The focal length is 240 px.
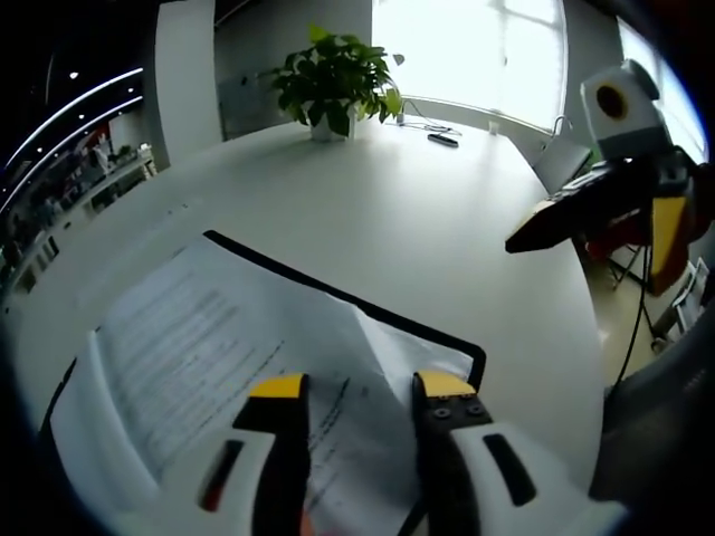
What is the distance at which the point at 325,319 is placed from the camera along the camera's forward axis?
0.149 m

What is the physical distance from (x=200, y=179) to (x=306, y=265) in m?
0.445

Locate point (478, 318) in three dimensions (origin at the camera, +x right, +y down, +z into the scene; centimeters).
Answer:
(9.1, 3.9, 16.2)

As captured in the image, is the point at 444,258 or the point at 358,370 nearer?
the point at 358,370

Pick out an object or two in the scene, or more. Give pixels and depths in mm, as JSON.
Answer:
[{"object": "printed sheet", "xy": [212, 335], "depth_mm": 138}, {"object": "potted plant", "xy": [335, 84], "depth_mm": 449}]

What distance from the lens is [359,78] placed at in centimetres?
41.0

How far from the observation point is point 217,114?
1915mm

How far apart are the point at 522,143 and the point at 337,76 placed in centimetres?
190.6

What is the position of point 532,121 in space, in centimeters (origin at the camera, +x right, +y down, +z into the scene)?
(151.8, -130.1, 135.0)

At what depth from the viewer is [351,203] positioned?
294 mm

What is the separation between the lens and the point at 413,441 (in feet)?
0.292

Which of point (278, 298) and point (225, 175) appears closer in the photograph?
point (278, 298)

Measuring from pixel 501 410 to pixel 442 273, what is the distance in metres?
0.126

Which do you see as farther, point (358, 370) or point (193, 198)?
point (193, 198)

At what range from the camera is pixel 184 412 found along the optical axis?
0.092 meters

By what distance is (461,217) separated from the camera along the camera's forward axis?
276 mm

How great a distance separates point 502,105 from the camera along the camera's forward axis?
4.634 feet

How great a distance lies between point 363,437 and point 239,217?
28.4 centimetres
